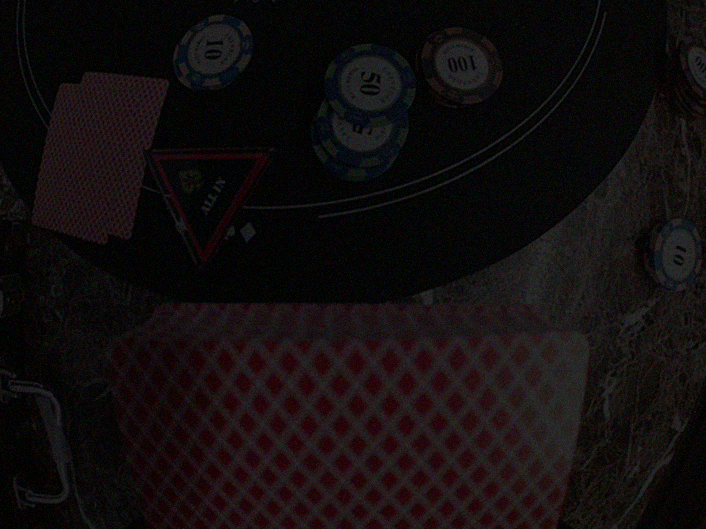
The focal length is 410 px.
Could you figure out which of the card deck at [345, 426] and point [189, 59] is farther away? point [189, 59]
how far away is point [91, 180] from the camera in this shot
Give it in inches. 7.6 in
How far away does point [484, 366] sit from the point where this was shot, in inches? 1.8 in
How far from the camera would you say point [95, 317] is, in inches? 8.0 in
